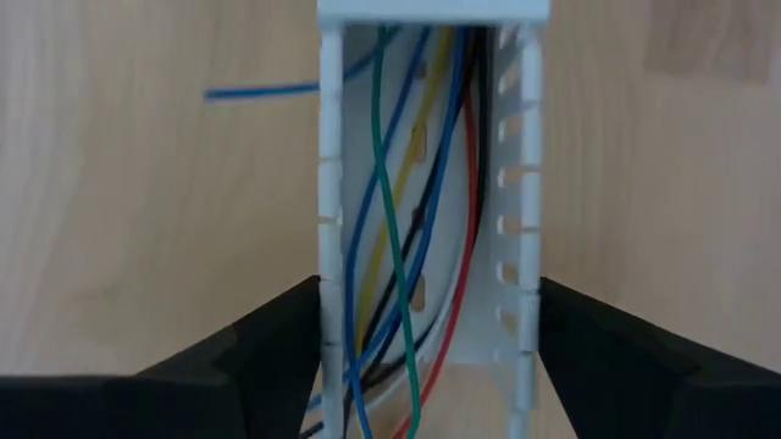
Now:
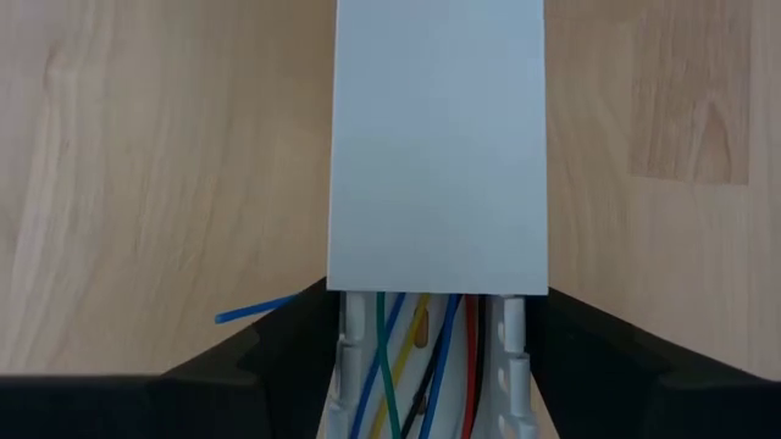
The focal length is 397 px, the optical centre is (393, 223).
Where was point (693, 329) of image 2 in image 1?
[693, 232]
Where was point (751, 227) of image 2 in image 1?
[763, 129]
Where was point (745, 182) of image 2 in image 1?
[764, 81]
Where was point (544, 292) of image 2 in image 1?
on the gripper
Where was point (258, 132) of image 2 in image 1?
[249, 21]
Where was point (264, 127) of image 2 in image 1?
[256, 15]
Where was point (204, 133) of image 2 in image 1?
[191, 22]
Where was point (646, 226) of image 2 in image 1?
[655, 127]
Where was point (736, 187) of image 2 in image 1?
[754, 86]
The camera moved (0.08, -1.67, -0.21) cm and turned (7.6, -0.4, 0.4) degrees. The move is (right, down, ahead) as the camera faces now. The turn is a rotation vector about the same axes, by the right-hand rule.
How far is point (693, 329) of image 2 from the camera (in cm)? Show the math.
Match in image 1: (693, 232)
Lens distortion: small
Corrected for the turn = (693, 232) rotated by (-7.6, 0.4, -0.4) degrees = (701, 283)
Disparity in y = 283 − 329 = -46 px
Pixels from centre = 283 − 223 = 60 px
Depth = (focal length × move down − pixels from centre × move ahead) / disparity = (397 × (-1.67) − 60 × (-0.21)) / (-46) = (-662.99 − (-12.6)) / (-46) = -650.39 / (-46) = 14.1 cm
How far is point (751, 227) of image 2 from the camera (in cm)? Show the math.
Match in image 1: (763, 129)
Lens distortion: small
Corrected for the turn = (763, 129) rotated by (-7.6, 0.4, -0.4) degrees = (759, 180)
Disparity in y = 180 − 227 = -47 px
Pixels from centre = 180 − 223 = -43 px
Depth = (focal length × move down − pixels from centre × move ahead) / disparity = (397 × (-1.67) − (-43) × (-0.21)) / (-47) = (-662.99 − 9.03) / (-47) = -672.02 / (-47) = 14.3 cm
